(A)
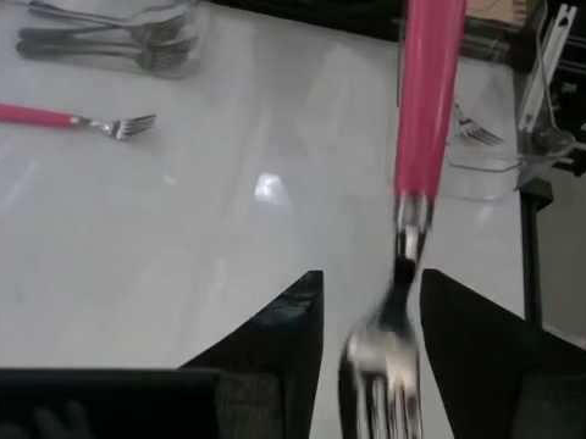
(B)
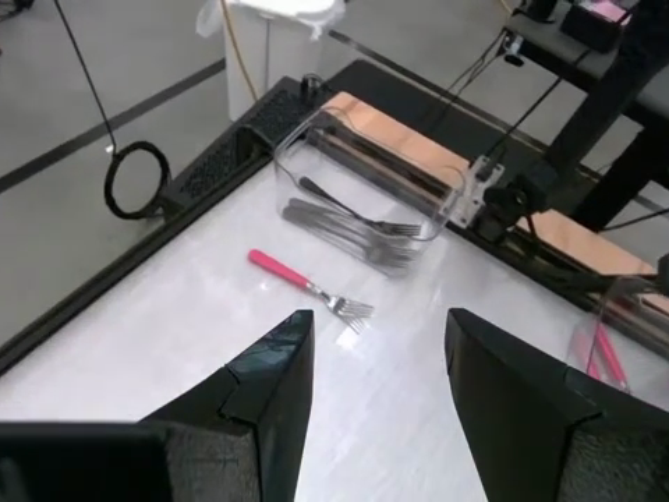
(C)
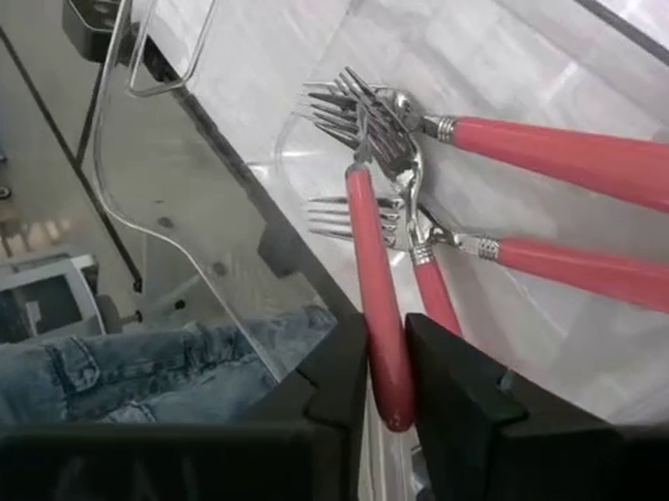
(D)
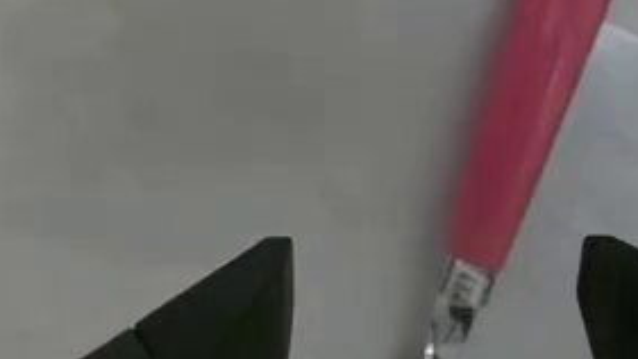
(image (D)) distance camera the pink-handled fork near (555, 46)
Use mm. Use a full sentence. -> Seen from the camera, the pink-handled fork near (555, 46) lies at a depth of 131 millimeters.
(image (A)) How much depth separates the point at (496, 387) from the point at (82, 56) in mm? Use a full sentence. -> Measured from the camera, the point at (82, 56) sits behind the point at (496, 387) by 452 millimeters.
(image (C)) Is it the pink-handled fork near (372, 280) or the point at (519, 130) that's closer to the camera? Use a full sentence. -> When the pink-handled fork near (372, 280) and the point at (519, 130) are compared by distance to the camera, the closer is the pink-handled fork near (372, 280).
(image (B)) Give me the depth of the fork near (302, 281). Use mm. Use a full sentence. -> In camera coordinates, the fork near (302, 281) has a depth of 625 millimeters.
